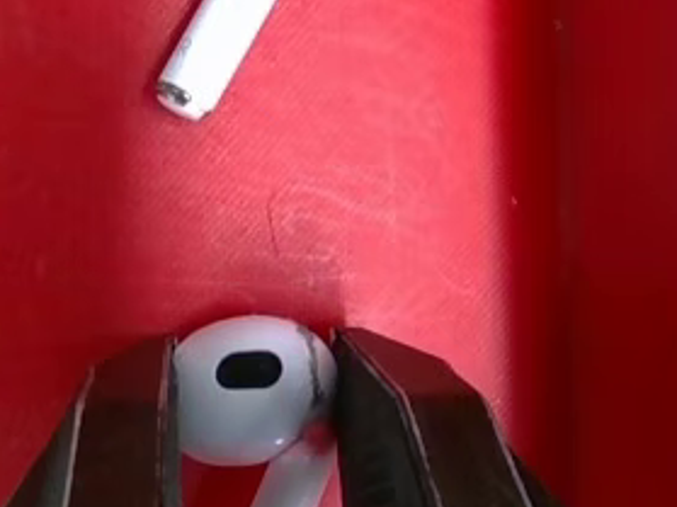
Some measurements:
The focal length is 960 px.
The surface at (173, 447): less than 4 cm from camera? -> nope
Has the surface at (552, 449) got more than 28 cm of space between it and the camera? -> nope
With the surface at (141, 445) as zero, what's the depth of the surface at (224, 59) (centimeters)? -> approx. 2.3 cm
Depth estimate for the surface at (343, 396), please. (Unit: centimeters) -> approx. 9.8 cm
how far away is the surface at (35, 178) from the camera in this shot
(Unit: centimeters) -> approx. 9.3 cm
